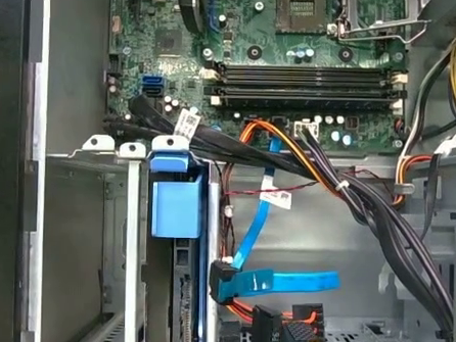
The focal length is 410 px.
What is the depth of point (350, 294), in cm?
34.9
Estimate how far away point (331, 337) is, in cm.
32.9
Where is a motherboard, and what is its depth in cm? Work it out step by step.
Location: (283, 30)
Opposite edges: (110, 34), (406, 46)
Span in the image = √((406 - 110)² + (46 - 34)²) = 296 px
Actual span ≈ 24.7 cm
Depth = focal length · actual span / span in the image = 410 · 24.7 / 296 = 34.2 cm
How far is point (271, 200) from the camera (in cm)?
28.7
